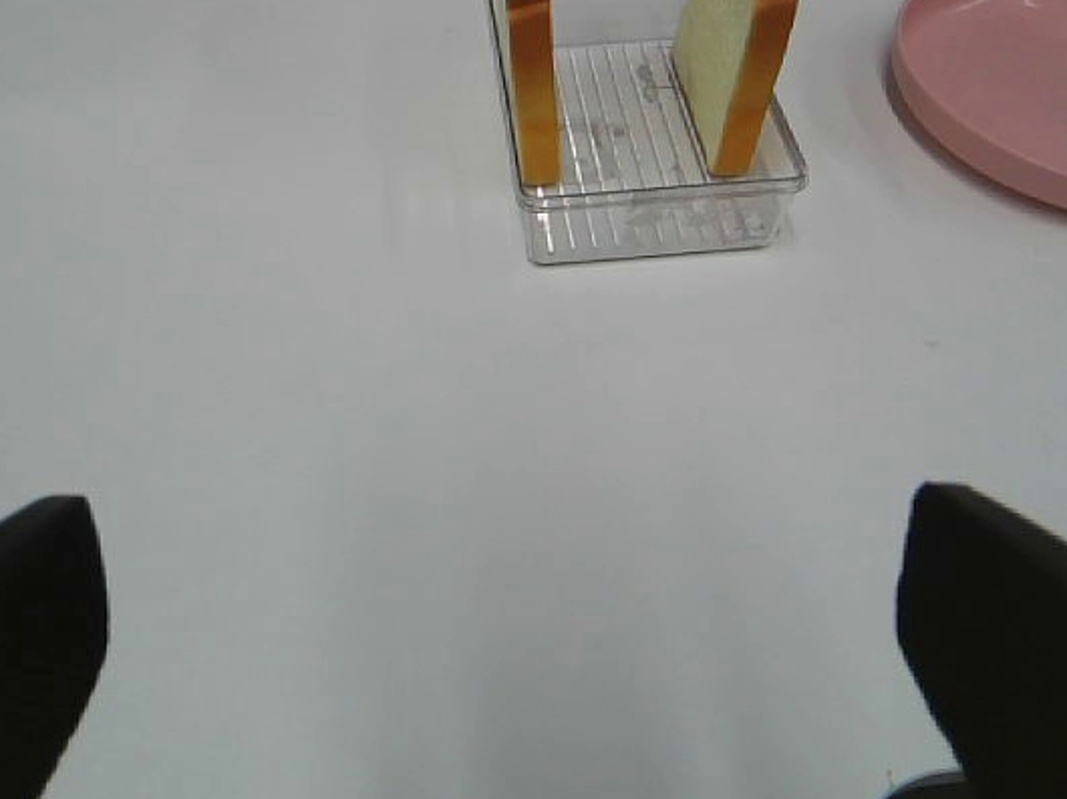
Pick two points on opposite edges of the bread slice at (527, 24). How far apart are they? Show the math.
Physical size ≈ 2.4 cm
Edge pixels: (499, 27), (551, 23)
Size in the image = √((551 − 499)² + (27 − 23)²) = 52 px
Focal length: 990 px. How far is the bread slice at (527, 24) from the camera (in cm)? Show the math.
Depth = focal length × physical size ÷ size in the image = 990 × 2.4 ÷ 52 = 45.7 cm
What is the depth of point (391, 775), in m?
0.33
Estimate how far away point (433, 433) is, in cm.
41.9
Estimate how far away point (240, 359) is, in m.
0.45
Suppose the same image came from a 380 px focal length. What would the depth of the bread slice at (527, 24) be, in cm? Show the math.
Depth = focal length × physical size ÷ size in the image = 380 × 2.4 ÷ 52 = 17.5 cm
